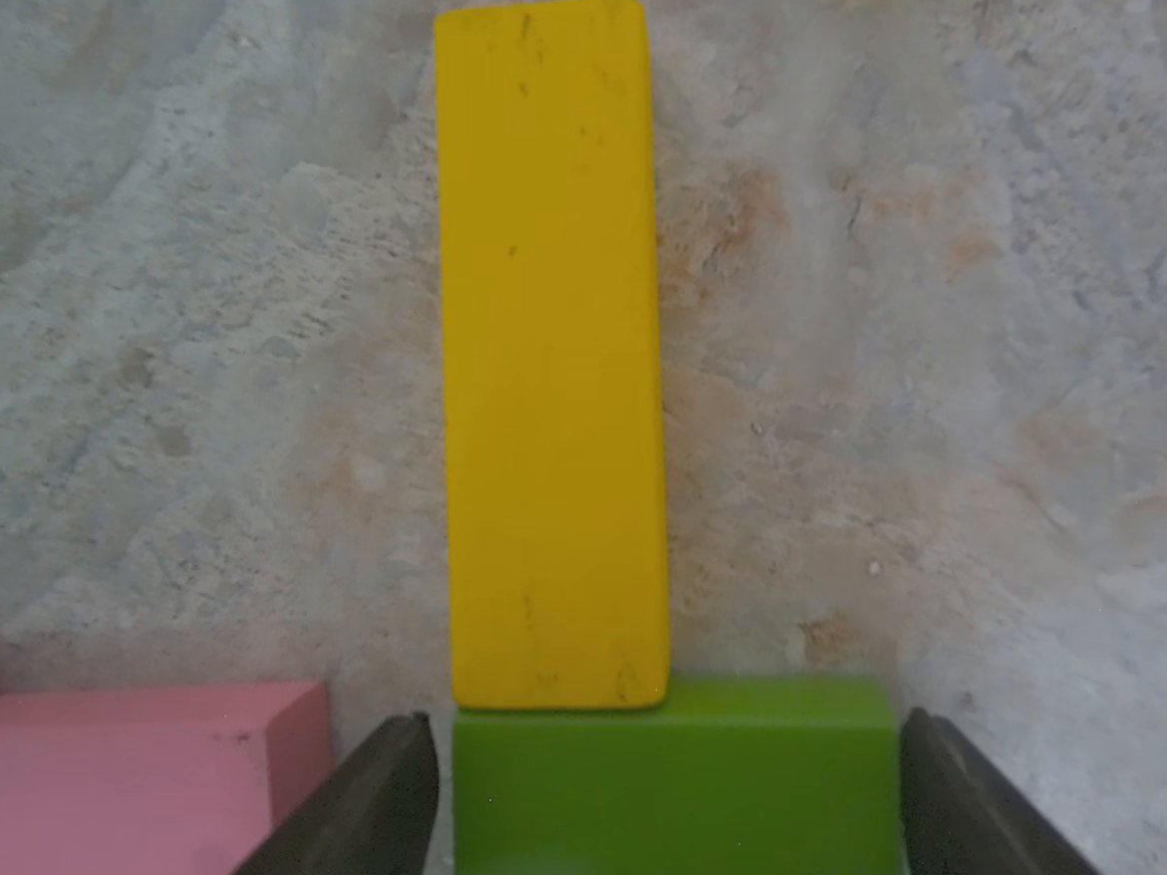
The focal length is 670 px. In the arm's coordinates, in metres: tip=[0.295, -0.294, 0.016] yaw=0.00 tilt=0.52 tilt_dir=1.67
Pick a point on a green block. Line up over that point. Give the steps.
Green block: pixel (671, 812)
Spot straight below the gripper: (668, 739)
Error right in the image ~ 0.001 m
Error up in the image ~ -0.002 m
Image right, in the arm's axes = (cos(yaw), sin(yaw)) = (cos(0.00), sin(0.00)) = (1.000, 0.000)
Image up, in the arm's axes = (-sin(yaw), cos(yaw)) = (0.000, 1.000)
Move = error right * image right + error up * image up = 0.001 * (1.000, 0.000) + (-0.002) * (0.000, 1.000) = (0.001, -0.002) m
New position = tip + move = (0.295, -0.294) + (0.001, -0.002) = (0.296, -0.296) m
Distance to move = sqrt(0.001**2 + (-0.002)**2) = 0.002 m
Lined up already (within 0.02 m)? 0.002 < 0.02, so yes
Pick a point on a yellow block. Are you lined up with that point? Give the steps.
Yellow block: pixel (556, 356)
Spot straight below the gripper: (668, 739)
Error right in the image ~ -0.014 m
Error up in the image ~ 0.051 m
Image right, in the arm's axes = (cos(yaw), sin(yaw)) = (cos(0.00), sin(0.00)) = (1.000, 0.000)
Image up, in the arm's axes = (-sin(yaw), cos(yaw)) = (0.000, 1.000)
Move = error right * image right + error up * image up = -0.014 * (1.000, 0.000) + 0.051 * (0.000, 1.000) = (-0.014, 0.051) m
New position = tip + move = (0.295, -0.294) + (-0.014, 0.051) = (0.281, -0.243) m
Distance to move = sqrt((-0.014)**2 + 0.051**2) = 0.053 m
Lined up (within 0.02 m)? 0.053 >= 0.02, so no
